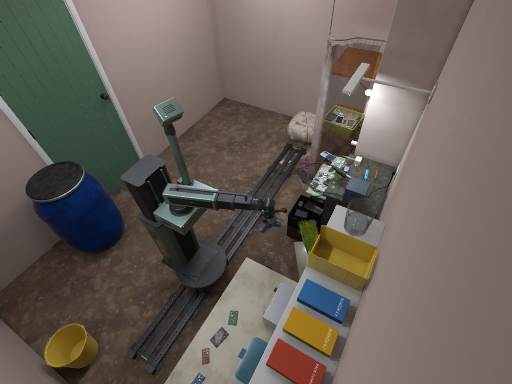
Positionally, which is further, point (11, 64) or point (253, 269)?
point (11, 64)

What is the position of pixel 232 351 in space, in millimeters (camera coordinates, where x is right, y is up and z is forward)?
(-112, -763, 1355)

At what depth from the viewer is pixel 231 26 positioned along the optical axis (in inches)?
143.30

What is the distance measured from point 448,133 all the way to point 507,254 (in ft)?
1.807

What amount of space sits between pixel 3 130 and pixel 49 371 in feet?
5.952

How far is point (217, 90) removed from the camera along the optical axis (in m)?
4.331

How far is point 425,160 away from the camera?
86.6 cm

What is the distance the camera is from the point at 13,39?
6.643 feet

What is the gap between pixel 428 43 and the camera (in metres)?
1.696

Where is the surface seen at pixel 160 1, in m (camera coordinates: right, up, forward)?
(-0.992, 1.978, 2.941)

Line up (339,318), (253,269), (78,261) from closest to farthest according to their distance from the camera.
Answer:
(339,318) < (253,269) < (78,261)

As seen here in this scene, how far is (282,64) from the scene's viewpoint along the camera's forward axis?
11.940 ft

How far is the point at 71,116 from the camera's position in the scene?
256.8 cm

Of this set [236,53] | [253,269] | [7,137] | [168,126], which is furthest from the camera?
[236,53]

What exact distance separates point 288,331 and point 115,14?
117.67 inches

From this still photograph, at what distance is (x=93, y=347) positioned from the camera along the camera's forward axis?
2.136 metres

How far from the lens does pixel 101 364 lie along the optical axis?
7.031 ft

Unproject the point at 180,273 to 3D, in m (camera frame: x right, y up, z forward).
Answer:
(-0.622, -0.672, 2.334)

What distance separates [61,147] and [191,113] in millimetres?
1794

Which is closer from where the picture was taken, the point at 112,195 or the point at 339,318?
the point at 339,318

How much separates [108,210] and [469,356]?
2807mm

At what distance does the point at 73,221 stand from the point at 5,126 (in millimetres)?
866
